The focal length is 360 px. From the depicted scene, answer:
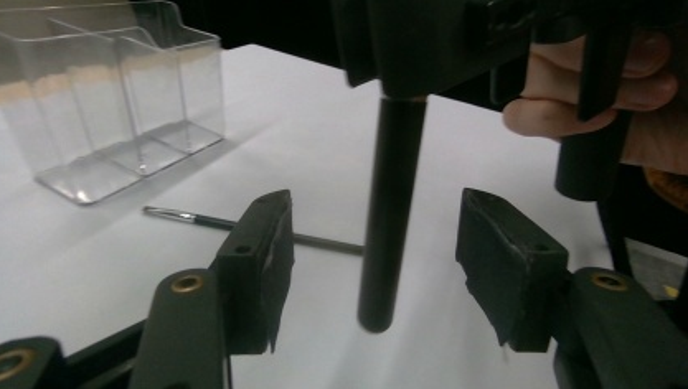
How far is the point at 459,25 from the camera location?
0.213 feet

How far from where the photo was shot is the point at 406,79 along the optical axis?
68mm

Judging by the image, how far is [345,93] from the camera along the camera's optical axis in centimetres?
43.3

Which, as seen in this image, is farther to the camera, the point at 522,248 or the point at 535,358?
the point at 535,358

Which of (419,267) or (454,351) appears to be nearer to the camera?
(454,351)

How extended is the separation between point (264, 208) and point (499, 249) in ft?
0.184

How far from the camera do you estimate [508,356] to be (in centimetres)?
17.6

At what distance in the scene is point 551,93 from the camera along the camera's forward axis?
14.2 cm

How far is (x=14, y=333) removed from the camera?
151mm

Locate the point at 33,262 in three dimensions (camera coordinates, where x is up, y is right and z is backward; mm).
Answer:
(-35, -159, -180)

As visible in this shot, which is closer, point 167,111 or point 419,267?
point 419,267

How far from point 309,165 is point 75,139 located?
0.508ft

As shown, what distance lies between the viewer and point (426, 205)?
27.0 cm

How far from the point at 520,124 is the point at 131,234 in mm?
212

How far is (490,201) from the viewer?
0.092 meters

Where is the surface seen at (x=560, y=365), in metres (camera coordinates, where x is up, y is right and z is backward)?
(-0.032, 0.041, -0.067)

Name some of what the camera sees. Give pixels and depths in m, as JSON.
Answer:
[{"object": "compartment wall", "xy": [116, 96], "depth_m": 0.205}, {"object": "thin brush", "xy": [213, 221], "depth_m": 0.218}]

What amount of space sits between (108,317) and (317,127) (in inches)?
9.33
